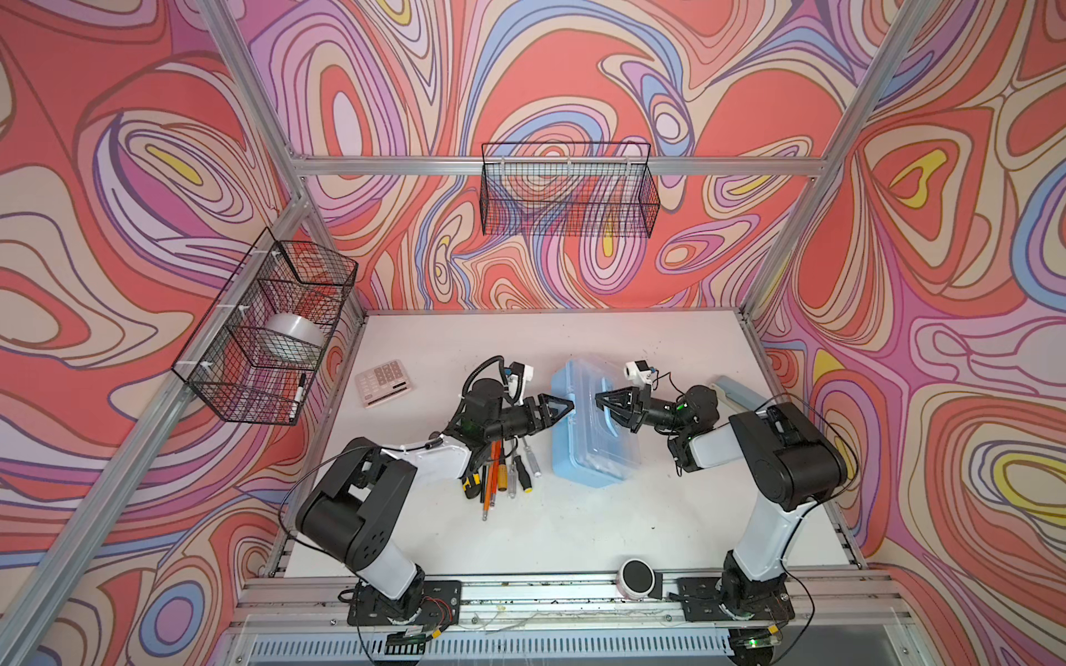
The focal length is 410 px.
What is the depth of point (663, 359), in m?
1.133
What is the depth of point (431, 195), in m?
1.000
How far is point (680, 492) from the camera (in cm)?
89.3
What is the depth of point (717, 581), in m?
0.767
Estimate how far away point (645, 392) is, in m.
0.798
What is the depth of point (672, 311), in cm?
127.5
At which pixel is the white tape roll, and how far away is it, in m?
(296, 341), 0.713 m
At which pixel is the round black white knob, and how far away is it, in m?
(635, 578), 0.728 m
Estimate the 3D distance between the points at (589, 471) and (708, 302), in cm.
75.3
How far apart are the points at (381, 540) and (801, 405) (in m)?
1.020
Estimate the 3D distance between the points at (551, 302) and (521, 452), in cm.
51.1
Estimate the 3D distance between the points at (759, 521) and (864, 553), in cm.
47.0
